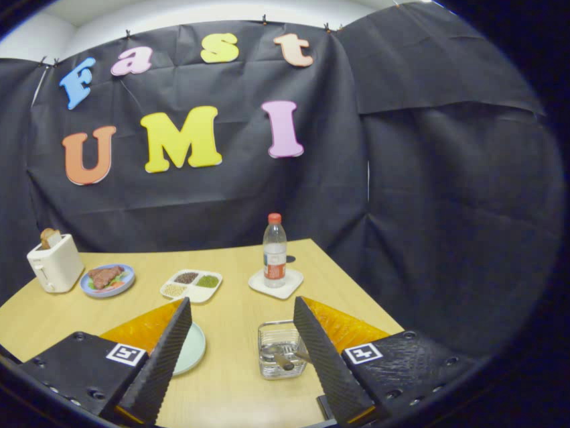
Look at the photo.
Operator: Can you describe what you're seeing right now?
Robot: I see a light wooden table set with a toaster, plates of food, a bottle and a wire basket, in front of a black curtain decorated with colourful letters, with my gripper's two fingers in the foreground.
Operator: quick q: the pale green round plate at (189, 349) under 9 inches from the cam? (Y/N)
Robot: N
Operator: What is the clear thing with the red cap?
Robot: It's a plastic bottle.
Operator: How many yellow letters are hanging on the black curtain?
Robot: Two yellow letters.
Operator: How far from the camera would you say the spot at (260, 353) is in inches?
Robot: 11.3
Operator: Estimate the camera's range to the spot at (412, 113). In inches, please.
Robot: 25.8
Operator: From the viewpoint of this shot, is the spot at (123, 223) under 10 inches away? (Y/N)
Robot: N
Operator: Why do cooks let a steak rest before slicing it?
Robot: So it keeps more of its juices.
